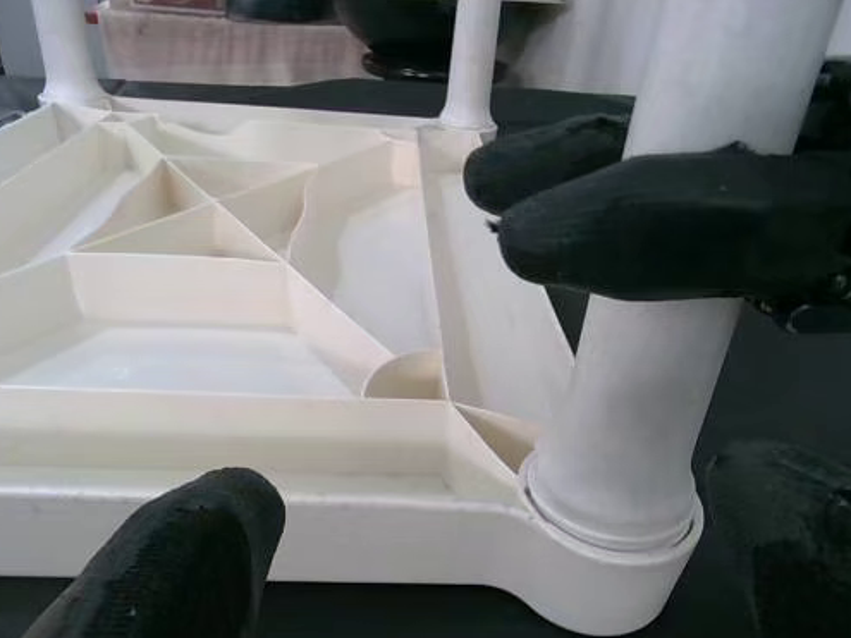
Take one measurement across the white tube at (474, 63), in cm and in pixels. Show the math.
True span ≈ 3.6 cm
Edges: (451, 62), (494, 64)
Apparent span = sqrt((494 - 451)^2 + (64 - 62)^2) = 43 px
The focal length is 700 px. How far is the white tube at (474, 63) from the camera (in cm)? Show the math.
Depth = focal length * true span / apparent span = 700 * 3.6 / 43 = 58.6 cm
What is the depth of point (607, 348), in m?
0.169
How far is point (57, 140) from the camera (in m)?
0.462
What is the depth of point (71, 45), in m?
0.518
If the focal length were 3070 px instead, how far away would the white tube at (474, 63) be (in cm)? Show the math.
Depth = focal length * true span / apparent span = 3070 * 3.6 / 43 = 257.0 cm
